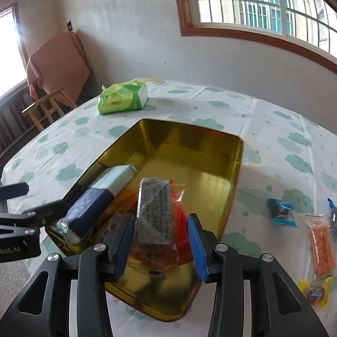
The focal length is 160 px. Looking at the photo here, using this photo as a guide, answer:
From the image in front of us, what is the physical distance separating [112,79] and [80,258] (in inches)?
82.56

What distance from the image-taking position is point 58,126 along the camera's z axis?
17.03 inches

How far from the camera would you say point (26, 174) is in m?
0.282

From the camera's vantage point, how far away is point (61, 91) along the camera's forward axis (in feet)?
3.105

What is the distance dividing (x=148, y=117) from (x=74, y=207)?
284mm

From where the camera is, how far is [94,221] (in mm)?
141

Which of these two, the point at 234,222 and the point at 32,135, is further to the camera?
the point at 32,135

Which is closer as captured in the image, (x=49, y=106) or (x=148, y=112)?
(x=148, y=112)

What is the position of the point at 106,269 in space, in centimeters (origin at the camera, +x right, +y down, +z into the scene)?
(-2.9, 4.8, 6.1)

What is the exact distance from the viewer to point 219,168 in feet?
0.792

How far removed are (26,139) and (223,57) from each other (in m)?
2.514

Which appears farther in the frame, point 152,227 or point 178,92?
point 178,92

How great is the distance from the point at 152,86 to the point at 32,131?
215.5 cm

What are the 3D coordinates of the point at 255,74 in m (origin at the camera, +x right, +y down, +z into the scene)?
(0.603, -0.645, 0.844)

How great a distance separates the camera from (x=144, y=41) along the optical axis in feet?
3.743

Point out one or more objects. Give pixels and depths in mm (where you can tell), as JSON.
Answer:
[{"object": "blue packet", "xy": [282, 212], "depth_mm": 151}, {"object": "orange packet", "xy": [321, 246]}, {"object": "yellow packet", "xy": [315, 294]}, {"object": "green tissue pack", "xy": [122, 100], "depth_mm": 389}]

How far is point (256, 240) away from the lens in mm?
157

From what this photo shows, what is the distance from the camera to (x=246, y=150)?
0.265 meters
